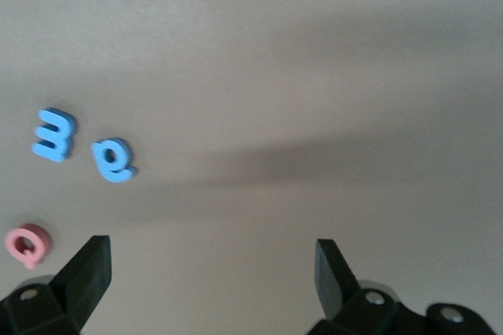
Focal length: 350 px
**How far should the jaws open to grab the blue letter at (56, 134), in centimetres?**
approx. 2.7 cm

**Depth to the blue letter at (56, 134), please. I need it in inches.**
approx. 9.9 in

